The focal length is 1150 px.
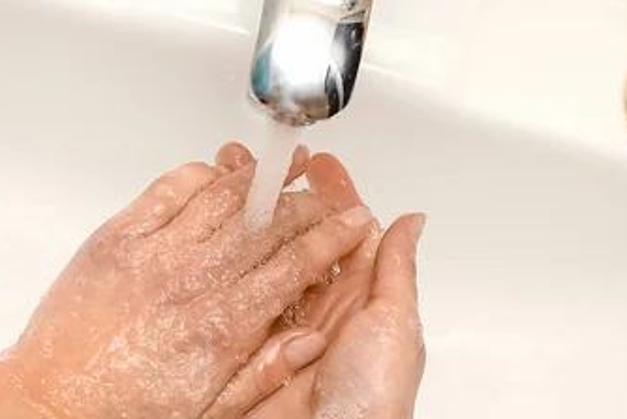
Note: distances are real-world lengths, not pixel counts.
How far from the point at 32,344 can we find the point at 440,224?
0.23 meters

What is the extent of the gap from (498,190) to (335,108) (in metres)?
0.21

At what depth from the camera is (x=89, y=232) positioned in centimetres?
67

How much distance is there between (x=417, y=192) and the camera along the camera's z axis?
62 cm

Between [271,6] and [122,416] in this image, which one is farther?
[122,416]

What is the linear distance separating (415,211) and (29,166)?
0.73 ft

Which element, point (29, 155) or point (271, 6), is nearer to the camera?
point (271, 6)

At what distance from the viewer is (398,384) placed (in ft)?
1.73

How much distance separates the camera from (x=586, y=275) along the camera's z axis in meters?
0.62

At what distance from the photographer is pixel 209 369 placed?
1.78ft

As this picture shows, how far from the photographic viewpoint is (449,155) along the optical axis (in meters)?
0.60

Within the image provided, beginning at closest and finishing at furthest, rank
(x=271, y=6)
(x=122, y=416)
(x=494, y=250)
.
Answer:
(x=271, y=6)
(x=122, y=416)
(x=494, y=250)

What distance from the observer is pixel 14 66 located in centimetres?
62

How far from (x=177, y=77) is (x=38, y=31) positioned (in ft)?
0.25

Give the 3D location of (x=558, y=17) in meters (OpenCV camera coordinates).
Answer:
(0.13, -0.10, 0.61)

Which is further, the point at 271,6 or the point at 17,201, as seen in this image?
the point at 17,201

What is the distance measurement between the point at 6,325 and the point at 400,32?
10.5 inches

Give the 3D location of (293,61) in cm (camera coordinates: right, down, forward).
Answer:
(-1, -5, 41)

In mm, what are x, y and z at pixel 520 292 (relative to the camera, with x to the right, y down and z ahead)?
(117, 46, 640)

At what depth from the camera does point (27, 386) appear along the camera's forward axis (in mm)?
524

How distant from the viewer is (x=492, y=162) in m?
0.59

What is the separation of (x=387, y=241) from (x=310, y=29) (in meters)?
0.16

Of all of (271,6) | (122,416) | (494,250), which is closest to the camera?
(271,6)
